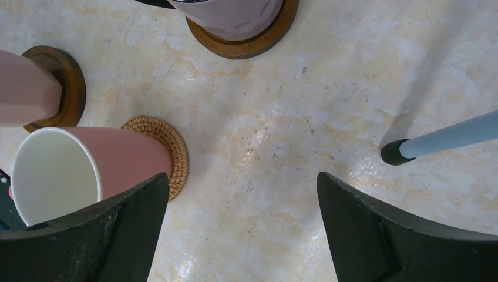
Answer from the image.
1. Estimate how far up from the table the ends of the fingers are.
0.098 m
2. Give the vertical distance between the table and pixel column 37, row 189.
0.100 m
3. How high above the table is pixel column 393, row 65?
0.000 m
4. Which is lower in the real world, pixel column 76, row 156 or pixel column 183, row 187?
Pixel column 183, row 187
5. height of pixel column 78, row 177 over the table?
0.070 m
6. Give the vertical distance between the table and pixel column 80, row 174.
0.069 m
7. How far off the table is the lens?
0.239 m
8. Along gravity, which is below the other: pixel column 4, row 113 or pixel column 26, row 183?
Pixel column 4, row 113
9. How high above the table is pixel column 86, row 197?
0.067 m
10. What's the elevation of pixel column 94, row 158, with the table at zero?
0.110 m
